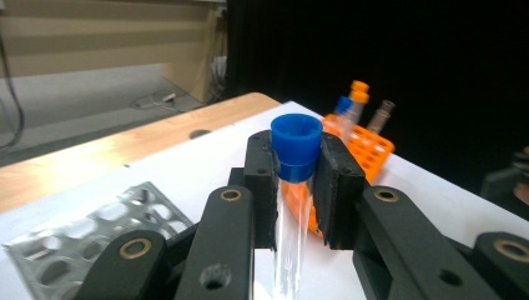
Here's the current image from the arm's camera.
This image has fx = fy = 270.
> Is the blue cap seen at <296, 128> less than 30 mm wide? Reply YES or NO.
YES
> Taking the orange cap seen at <358, 96> as the reference, is the blue cap seen at <296, 128> farther or closer from the camera's point of view?
closer
> what sideways direction should the orange cap seen at <358, 96> move in to be centred in the image horizontally?
left
